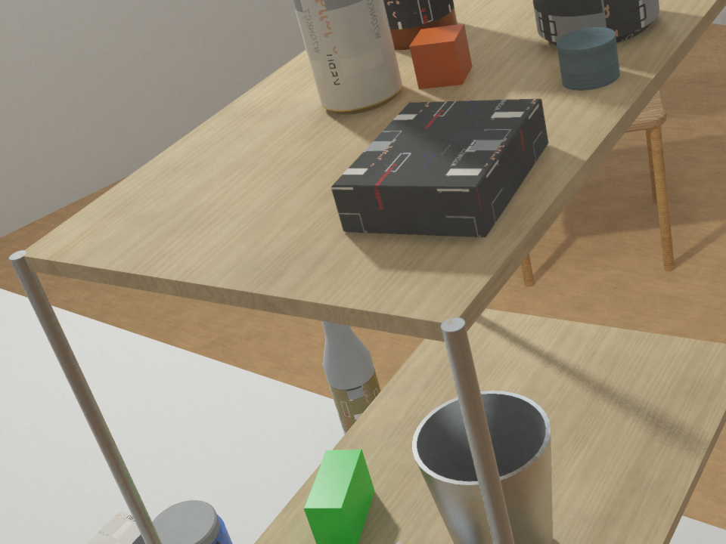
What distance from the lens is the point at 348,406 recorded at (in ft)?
4.192

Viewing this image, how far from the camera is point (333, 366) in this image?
4.109 ft

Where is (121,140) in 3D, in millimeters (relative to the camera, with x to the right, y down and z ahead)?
(-987, -536, 4252)

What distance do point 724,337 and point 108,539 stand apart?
1.783 meters

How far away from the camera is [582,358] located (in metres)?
0.881

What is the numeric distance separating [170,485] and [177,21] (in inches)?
125.49

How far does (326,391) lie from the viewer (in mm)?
2727

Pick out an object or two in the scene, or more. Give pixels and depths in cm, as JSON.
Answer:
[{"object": "box", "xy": [442, 168], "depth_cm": 48.7}, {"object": "cylinder", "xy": [588, 58], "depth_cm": 57.9}]

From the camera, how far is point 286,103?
0.684 metres

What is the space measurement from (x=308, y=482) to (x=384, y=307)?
1.360ft

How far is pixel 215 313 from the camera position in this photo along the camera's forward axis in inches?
125.87

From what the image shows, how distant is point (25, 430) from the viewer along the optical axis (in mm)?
1558

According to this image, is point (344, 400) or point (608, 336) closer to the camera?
point (608, 336)

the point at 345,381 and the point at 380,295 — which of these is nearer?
the point at 380,295

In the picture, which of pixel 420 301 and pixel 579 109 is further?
pixel 579 109

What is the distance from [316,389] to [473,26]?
6.834 feet

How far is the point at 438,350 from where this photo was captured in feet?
3.079

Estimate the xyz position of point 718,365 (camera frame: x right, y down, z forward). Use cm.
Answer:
(28.5, 7.5, 83.3)
